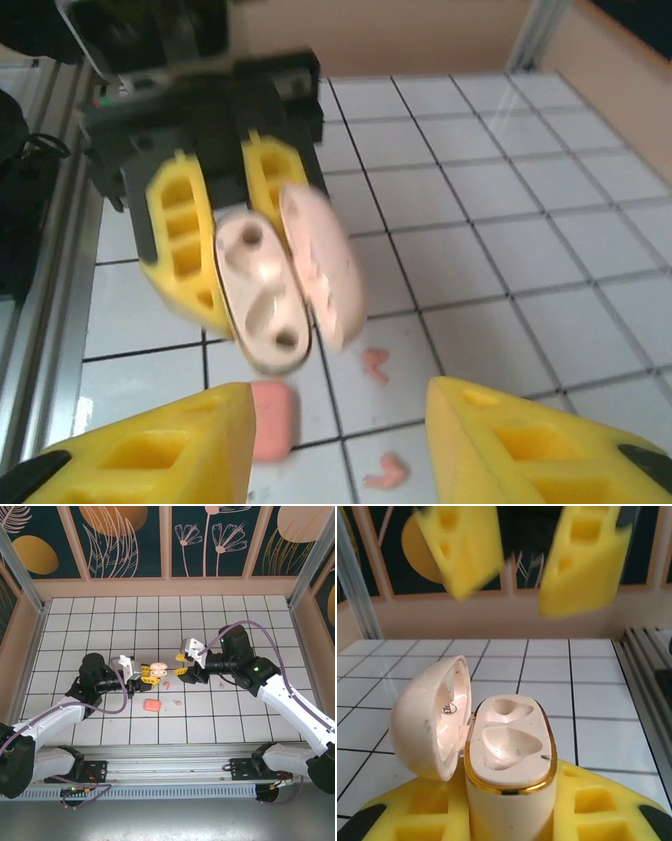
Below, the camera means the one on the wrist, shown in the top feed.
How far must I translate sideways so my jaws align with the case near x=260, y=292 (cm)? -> For the case near x=260, y=292: 2.3 cm to the left.
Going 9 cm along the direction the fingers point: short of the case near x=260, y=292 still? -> No
